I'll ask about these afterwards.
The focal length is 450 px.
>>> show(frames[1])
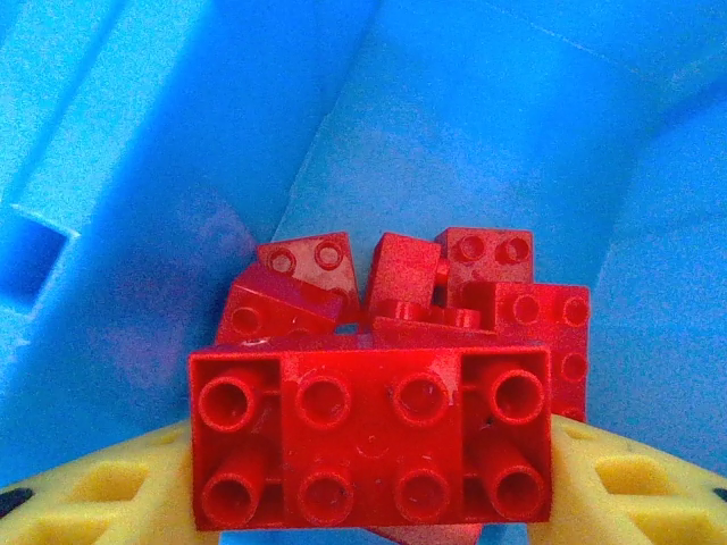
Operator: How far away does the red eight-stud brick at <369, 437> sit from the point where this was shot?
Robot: approximately 0.075 m
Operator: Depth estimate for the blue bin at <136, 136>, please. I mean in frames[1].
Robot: approximately 0.064 m
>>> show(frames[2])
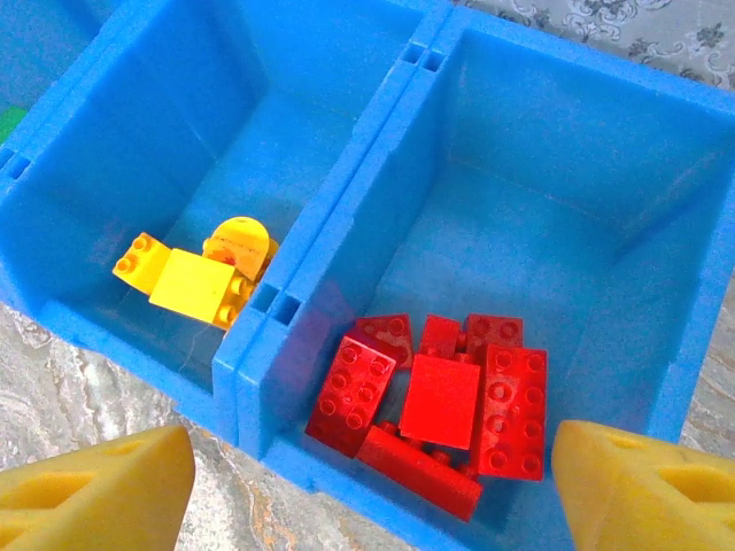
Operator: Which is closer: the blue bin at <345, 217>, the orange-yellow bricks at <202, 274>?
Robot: the blue bin
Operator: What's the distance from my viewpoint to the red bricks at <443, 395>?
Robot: approximately 0.208 m
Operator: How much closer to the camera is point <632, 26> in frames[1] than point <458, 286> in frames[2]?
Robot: 0.120 m
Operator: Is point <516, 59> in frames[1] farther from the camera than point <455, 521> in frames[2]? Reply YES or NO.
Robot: NO
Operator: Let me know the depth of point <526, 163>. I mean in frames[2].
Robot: approximately 0.280 m
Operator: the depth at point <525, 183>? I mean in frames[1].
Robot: approximately 0.181 m
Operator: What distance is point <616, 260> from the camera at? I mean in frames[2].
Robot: approximately 0.281 m
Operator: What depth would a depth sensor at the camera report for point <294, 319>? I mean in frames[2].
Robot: approximately 0.178 m
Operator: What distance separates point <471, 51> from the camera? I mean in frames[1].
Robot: approximately 0.184 m
